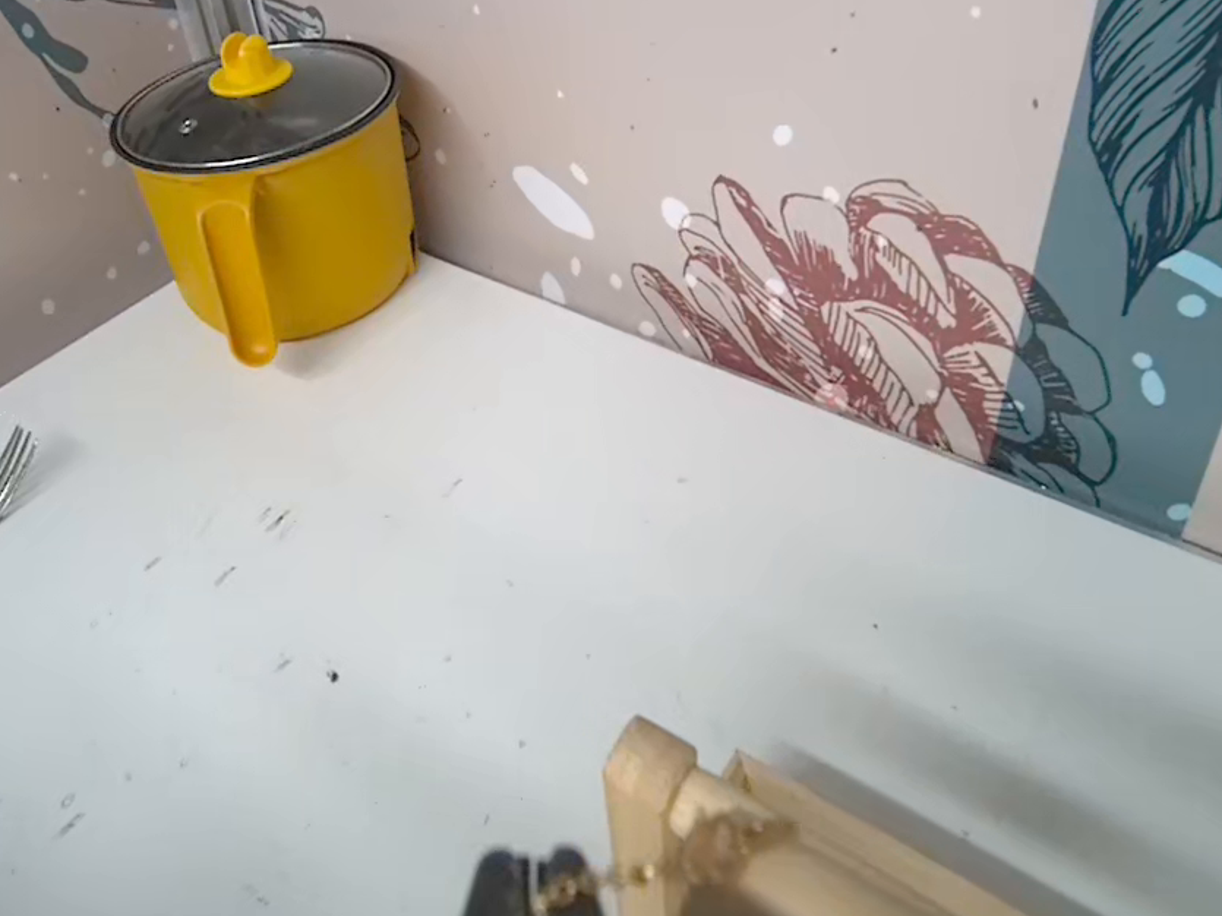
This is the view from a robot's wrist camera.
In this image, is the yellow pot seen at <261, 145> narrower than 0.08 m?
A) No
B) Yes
A)

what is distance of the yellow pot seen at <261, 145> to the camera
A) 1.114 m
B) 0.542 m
B)

